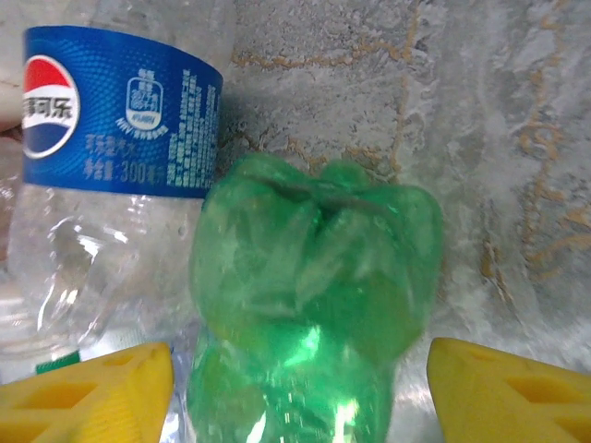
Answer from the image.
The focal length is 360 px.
What's the distance between the green bottle at pixel 309,286 and the spot at 38,47 in cm?
9.2 cm.
Of the green bottle at pixel 309,286 and the spot at 407,73, which is a longer way from the camera?
The spot at 407,73.
I want the one farther from the camera, the spot at 283,85 or the spot at 38,47.
The spot at 283,85.
Kindly provide the distance between the spot at 283,85 and the spot at 407,73. Give it in cm.
4.3 cm.
From where this photo was taken, how far away is the spot at 351,427 in cm?
7.9 cm.
Range to the spot at 138,77 in cm?
9.3 cm.
The spot at 138,77 from the spot at 351,427, distance in cm?
10.0 cm.
